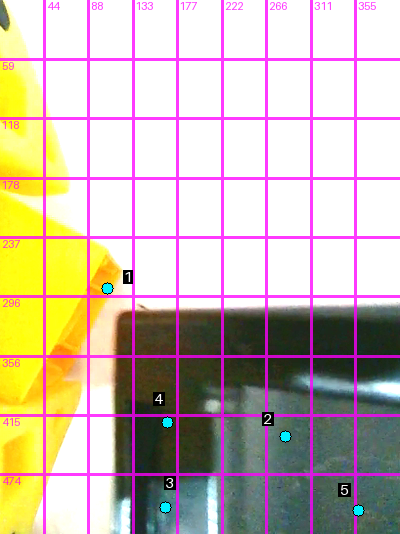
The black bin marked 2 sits 9.8 cm from the camera.
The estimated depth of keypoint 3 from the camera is 6.1 cm.
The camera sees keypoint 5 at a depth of 9.8 cm.
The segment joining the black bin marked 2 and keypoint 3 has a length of 4.7 cm.
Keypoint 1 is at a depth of 9.5 cm.
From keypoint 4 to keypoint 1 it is 4.3 cm.
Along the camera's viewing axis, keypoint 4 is 6.1 cm out.
